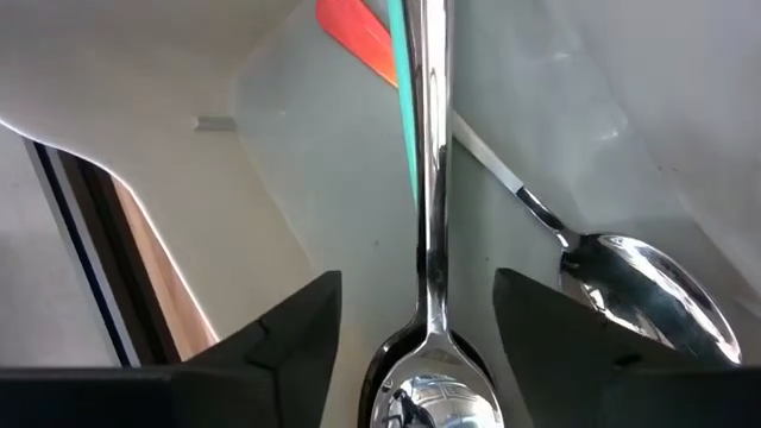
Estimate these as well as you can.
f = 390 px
Are the jaws nearer the orange-handled utensil near [356, 29] or the shiny silver metal spoon near [425, 238]? Reply in plain English.
Answer:
In the comparison of the orange-handled utensil near [356, 29] and the shiny silver metal spoon near [425, 238], the gripper's nearest is the shiny silver metal spoon.
